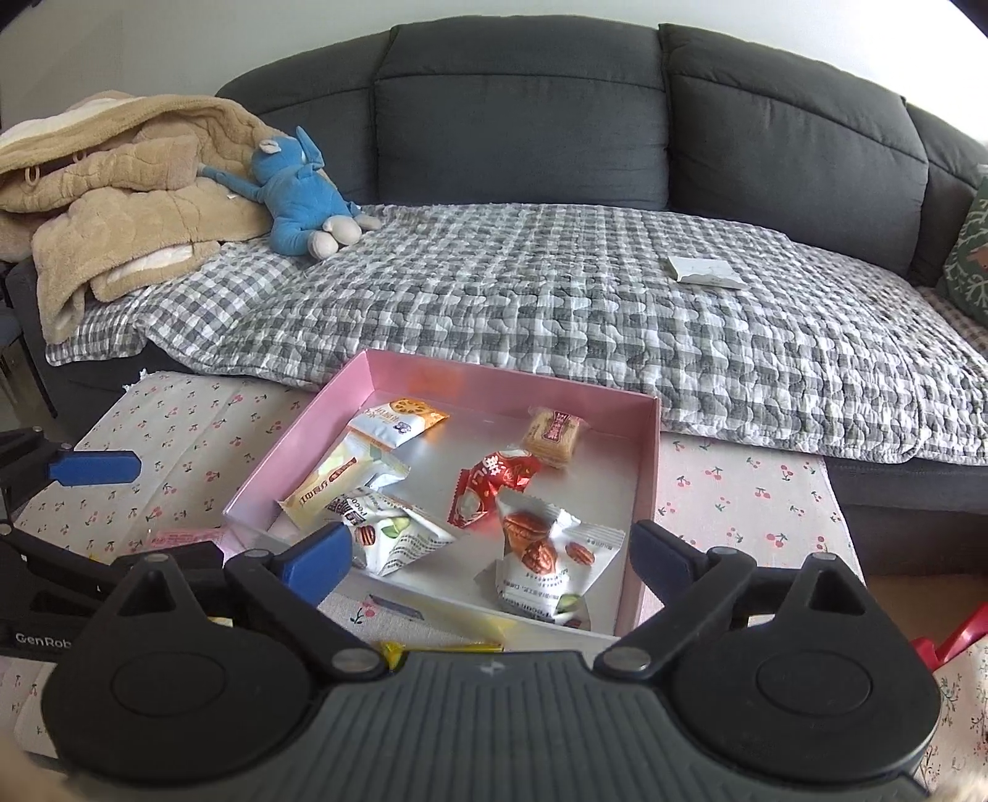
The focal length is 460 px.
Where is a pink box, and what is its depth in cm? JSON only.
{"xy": [609, 485], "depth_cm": 32.4}
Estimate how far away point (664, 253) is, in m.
0.52
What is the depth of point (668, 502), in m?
0.31
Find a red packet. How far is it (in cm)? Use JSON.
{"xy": [502, 469], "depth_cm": 28.9}
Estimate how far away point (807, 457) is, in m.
0.34
